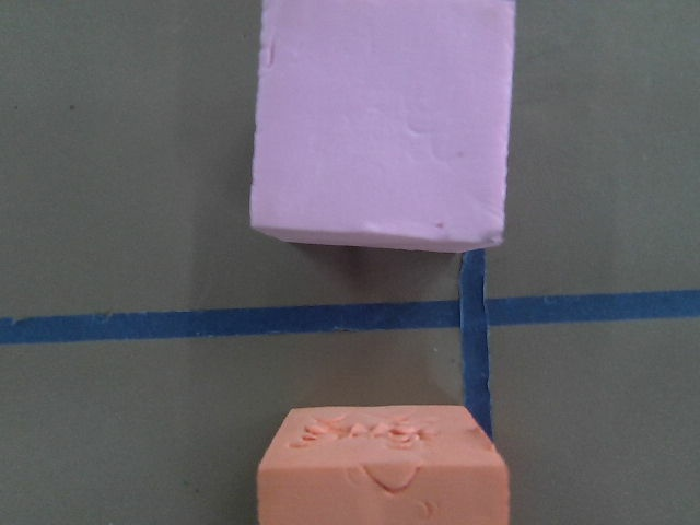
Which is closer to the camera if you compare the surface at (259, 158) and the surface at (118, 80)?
the surface at (259, 158)

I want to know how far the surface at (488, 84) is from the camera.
12.6 centimeters

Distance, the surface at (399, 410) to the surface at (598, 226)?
9.8 centimeters

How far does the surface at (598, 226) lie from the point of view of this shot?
18.4 centimeters

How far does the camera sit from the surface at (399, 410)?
17.8 centimeters

